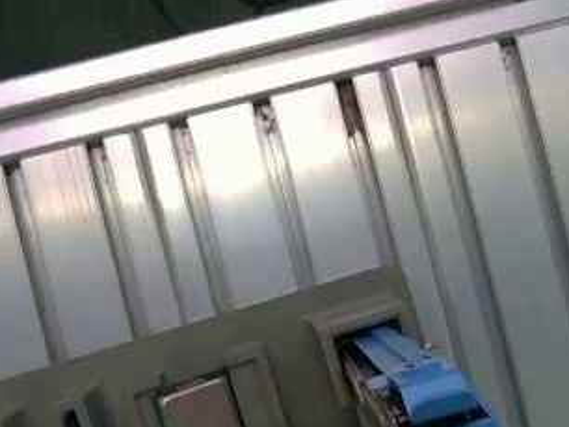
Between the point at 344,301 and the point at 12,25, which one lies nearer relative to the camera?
the point at 344,301

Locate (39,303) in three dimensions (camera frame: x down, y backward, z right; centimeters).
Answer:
(4.2, -34.2, -11.4)

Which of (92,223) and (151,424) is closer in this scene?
(151,424)

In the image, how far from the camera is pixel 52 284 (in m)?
0.340

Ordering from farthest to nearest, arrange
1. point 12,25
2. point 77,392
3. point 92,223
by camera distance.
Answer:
point 12,25 → point 92,223 → point 77,392

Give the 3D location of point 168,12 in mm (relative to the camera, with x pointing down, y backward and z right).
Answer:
(-326, -1200, -188)

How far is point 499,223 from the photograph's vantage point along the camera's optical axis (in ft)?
1.140

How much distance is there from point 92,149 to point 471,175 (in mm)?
180

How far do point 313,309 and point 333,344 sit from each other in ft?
0.122

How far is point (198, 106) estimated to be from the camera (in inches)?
13.59

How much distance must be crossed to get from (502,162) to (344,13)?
0.334 feet

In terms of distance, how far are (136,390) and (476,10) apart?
0.782 ft

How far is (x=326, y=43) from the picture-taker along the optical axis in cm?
35.6

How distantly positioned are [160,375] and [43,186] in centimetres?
10.3

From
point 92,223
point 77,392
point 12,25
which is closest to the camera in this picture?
point 77,392

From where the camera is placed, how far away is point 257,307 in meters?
0.333

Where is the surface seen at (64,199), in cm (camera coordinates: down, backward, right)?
(-0.6, -34.2, -10.2)

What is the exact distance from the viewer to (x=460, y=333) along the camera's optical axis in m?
0.343

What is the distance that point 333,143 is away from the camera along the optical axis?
347mm

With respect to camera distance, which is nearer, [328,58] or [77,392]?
[77,392]

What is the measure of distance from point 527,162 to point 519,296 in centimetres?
6.3

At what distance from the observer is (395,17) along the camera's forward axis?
0.352 meters

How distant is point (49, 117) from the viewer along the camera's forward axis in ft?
1.146
